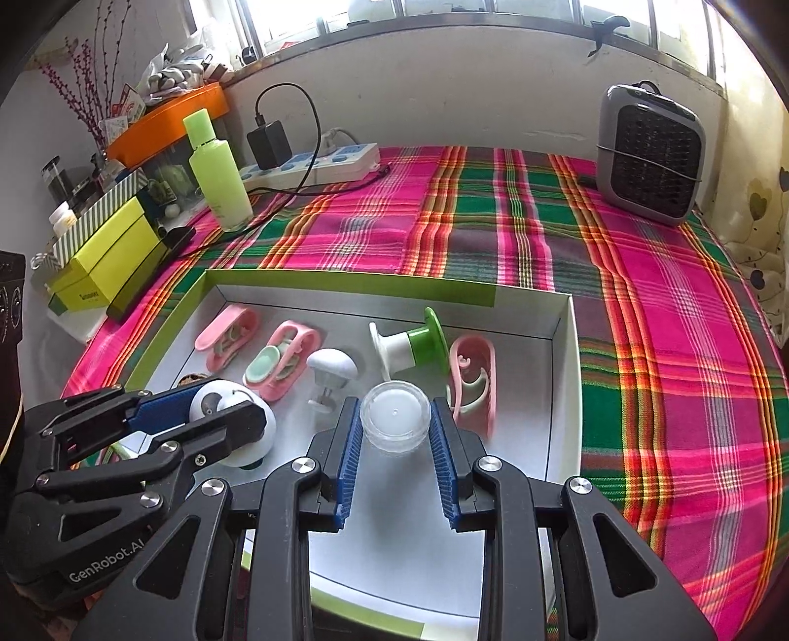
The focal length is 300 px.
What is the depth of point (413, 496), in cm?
11.7
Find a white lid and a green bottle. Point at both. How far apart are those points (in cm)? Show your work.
White lid: pixel (395, 410), depth ~ 11.4 cm
Green bottle: pixel (212, 161), depth ~ 24.8 cm
Difference in the image plane ~ 29.0 cm
Depth difference = 24.8 - 11.4 = 13.4 cm
Total distance = sqrt(difference in the image plane**2 + depth difference**2) = sqrt(29.0**2 + 13.4**2) = 31.9 cm
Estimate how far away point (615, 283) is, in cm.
16.9
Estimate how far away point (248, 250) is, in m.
0.269
